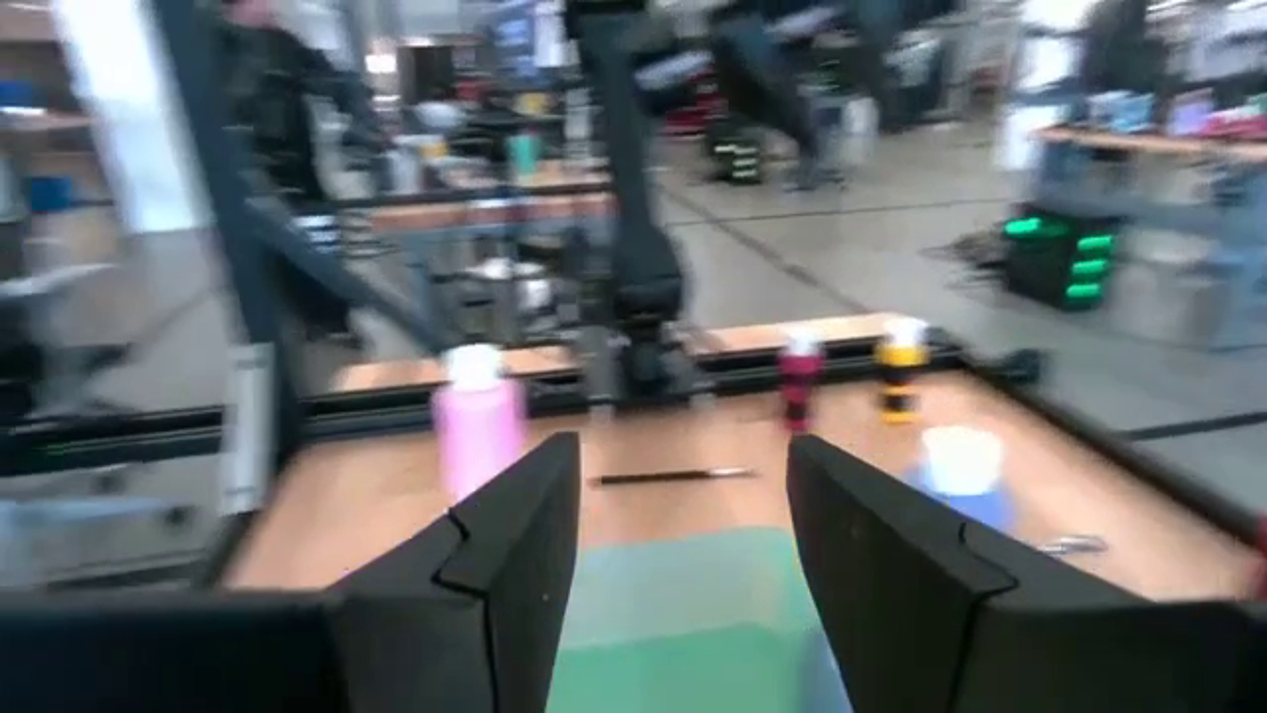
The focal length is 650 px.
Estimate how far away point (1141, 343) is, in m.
2.802
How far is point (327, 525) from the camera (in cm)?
51.4
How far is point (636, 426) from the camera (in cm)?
64.0
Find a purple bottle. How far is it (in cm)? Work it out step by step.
Pixel: (478, 403)
Endpoints: (436, 426), (525, 414)
Size in pixels = sqrt((525 - 436)^2 + (426 - 414)^2) = 90 px
Real size ≈ 5.7 cm
Distance from the camera = focal length * real size / size in pixels = 650 * 5.7 / 90 = 41.2 cm
